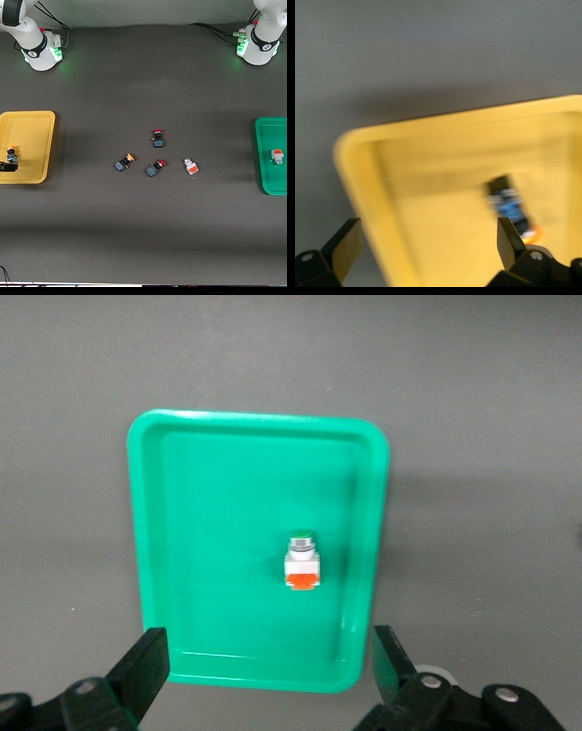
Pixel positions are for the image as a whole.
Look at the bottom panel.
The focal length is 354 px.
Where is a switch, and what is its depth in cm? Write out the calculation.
Pixel: (303, 562)
Edges: (302, 537), (302, 589)
Size in pixels = 589 − 537 = 52 px
Real size ≈ 6.0 cm
Depth = focal length × real size / size in pixels = 354 × 6.0 / 52 = 40.8 cm
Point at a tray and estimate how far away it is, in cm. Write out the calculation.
Pixel: (219, 477)
Edges: (135, 545), (377, 557)
Size in pixels = √((377 − 135)² + (557 − 545)²) = 242 px
Real size ≈ 26.3 cm
Depth = focal length × real size / size in pixels = 354 × 26.3 / 242 = 38.5 cm
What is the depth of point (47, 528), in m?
0.413
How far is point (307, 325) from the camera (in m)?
0.339
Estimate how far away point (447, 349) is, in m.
0.341
